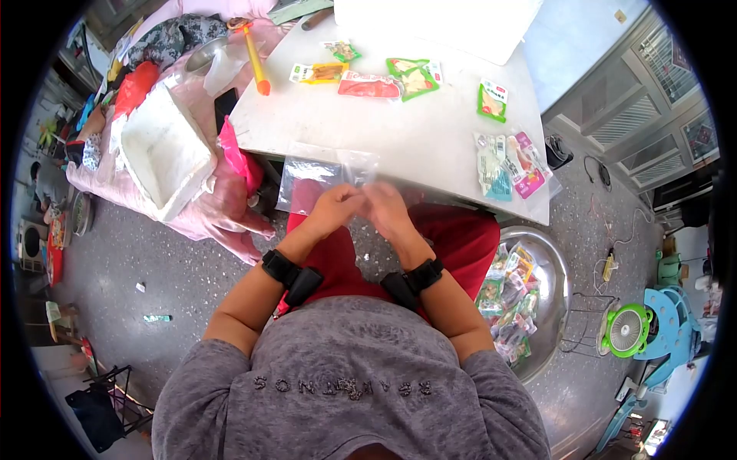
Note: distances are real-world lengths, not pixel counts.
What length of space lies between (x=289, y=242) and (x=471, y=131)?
43.9 cm

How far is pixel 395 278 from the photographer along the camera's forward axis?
36.7cm

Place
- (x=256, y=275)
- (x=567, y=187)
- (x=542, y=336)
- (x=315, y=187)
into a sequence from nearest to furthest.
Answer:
(x=256, y=275) < (x=315, y=187) < (x=542, y=336) < (x=567, y=187)

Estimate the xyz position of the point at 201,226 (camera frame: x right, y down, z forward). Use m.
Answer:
(-0.414, -0.009, 0.470)

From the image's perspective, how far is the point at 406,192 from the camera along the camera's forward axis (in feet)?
2.815

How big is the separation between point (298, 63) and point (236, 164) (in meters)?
0.299

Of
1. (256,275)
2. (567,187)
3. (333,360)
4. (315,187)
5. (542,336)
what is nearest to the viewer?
(333,360)

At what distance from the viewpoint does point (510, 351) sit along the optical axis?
774mm

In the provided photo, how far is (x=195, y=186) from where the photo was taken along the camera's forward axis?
0.437m

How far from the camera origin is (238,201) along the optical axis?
53.0cm

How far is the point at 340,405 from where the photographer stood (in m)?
0.155

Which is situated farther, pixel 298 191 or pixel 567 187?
pixel 567 187

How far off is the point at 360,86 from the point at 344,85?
3.6cm

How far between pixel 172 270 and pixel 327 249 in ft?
3.143

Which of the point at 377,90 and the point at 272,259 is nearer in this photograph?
the point at 272,259

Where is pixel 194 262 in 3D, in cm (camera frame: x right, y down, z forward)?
(-78.3, 14.4, 83.2)

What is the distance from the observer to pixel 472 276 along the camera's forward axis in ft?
1.571

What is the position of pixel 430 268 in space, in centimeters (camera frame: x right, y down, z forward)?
(9.4, 5.9, 35.0)

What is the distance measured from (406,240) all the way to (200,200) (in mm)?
478

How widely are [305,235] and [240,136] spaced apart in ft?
1.009

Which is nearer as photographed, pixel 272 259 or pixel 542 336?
pixel 272 259

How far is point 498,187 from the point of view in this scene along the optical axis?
42.7 centimetres

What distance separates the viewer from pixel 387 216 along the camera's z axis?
371 mm
